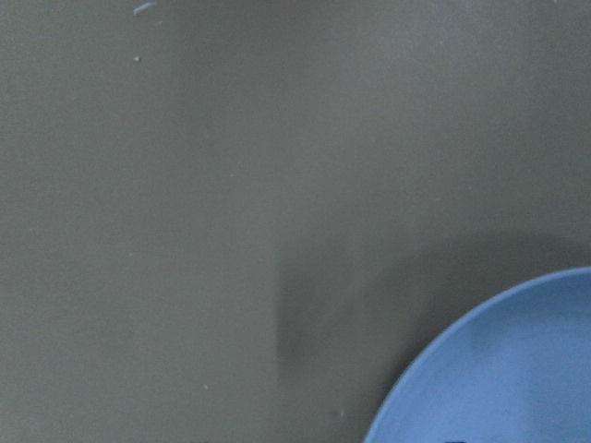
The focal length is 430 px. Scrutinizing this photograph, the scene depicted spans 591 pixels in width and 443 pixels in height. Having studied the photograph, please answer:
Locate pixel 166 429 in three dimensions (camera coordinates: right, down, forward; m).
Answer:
(-0.053, 0.085, 0.177)

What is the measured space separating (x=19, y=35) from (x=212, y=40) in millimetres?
79

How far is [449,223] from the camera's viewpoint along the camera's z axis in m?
0.195

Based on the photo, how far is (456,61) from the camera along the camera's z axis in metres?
0.198

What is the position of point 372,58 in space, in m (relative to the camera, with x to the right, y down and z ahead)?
(0.034, -0.075, 0.193)

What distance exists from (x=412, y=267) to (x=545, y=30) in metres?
0.130

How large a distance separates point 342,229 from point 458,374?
8.2cm

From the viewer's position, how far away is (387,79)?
19.4cm

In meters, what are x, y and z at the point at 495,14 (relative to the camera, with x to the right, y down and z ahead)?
(0.093, -0.098, 0.201)

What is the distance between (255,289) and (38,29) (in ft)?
0.465

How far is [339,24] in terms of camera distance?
0.631 feet

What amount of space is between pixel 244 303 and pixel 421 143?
106 millimetres

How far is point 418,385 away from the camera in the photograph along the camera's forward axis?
183 millimetres

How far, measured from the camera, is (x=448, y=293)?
0.634 feet

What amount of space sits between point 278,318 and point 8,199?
12.1cm

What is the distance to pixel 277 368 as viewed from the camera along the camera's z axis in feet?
0.602

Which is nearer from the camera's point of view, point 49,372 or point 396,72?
point 49,372

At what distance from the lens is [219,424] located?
0.590 ft

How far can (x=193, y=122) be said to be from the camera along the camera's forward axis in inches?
7.23
